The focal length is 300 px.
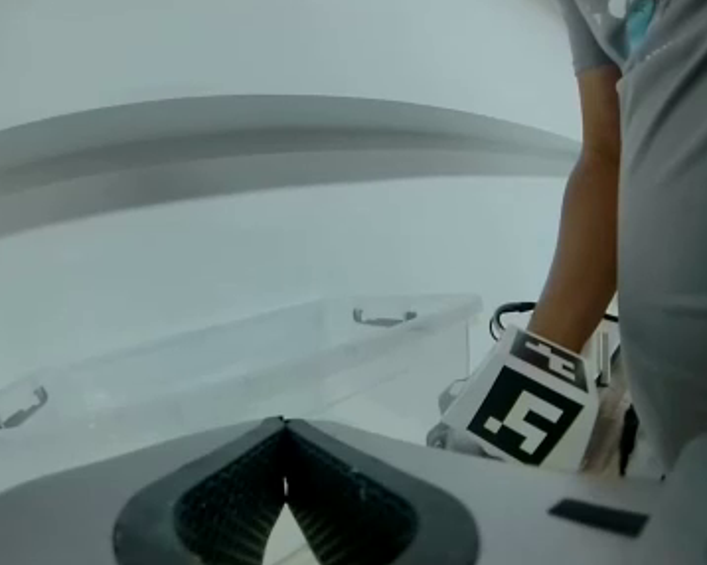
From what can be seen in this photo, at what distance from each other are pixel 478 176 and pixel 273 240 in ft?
2.13

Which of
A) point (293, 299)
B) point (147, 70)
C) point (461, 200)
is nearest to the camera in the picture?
point (147, 70)

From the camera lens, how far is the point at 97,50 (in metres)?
0.25

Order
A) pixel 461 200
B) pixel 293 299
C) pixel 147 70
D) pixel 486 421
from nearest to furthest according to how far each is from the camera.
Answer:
pixel 486 421, pixel 147 70, pixel 293 299, pixel 461 200

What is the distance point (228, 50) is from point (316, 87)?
0.533ft

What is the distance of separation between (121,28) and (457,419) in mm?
615

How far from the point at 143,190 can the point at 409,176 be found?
582 millimetres

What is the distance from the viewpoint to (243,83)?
385mm

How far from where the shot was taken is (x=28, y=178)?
10.72 inches

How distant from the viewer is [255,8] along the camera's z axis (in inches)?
14.80

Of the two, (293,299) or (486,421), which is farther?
(293,299)

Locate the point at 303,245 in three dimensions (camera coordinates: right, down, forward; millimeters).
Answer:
(-94, -69, 553)

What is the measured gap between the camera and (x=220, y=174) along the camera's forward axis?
0.46m

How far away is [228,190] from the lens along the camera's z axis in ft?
1.54

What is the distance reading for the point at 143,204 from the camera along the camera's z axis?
38.6 centimetres

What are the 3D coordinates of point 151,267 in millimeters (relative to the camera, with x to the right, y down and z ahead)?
(-316, -21, 399)

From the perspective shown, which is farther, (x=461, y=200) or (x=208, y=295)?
(x=461, y=200)

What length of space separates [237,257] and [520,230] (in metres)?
0.94

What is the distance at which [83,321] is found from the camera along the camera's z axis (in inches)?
13.51

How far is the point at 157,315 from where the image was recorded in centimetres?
40.6

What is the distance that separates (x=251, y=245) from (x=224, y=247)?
0.164 feet

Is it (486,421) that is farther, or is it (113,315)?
(113,315)

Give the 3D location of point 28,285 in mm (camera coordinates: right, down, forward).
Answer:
(-493, 13, 292)
